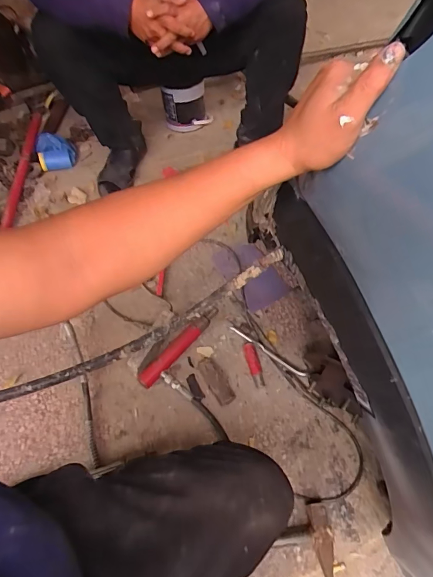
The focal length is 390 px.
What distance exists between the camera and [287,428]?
34.89 inches

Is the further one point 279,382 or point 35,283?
point 279,382

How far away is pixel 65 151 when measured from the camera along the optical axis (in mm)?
1360

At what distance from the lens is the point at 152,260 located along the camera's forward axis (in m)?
0.392

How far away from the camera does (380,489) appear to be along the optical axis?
808mm

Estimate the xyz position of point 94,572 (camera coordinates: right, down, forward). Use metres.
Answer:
(-0.136, 0.318, 0.439)

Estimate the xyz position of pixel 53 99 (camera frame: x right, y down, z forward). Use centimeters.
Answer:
(-65.8, -76.2, 157.9)

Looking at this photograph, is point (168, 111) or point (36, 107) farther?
point (36, 107)

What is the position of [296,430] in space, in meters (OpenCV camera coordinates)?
(0.180, 0.320, 0.885)

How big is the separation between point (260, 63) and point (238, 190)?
0.830 metres

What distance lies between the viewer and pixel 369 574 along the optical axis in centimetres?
74.8

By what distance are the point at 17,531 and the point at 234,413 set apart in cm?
62.6

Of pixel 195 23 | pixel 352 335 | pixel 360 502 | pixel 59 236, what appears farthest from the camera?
pixel 195 23

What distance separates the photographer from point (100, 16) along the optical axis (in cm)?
89.3

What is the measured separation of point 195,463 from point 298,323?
53.3cm

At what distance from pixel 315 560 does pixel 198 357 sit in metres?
0.479

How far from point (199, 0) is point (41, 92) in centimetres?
94.4

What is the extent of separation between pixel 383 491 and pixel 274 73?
3.457 feet

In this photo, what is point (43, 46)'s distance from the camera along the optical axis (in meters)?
1.016

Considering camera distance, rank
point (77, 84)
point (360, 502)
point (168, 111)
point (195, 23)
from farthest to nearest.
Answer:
point (168, 111), point (77, 84), point (195, 23), point (360, 502)

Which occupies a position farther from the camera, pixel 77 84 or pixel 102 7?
pixel 77 84

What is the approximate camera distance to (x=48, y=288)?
1.134 ft

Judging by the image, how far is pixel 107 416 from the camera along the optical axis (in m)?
0.913
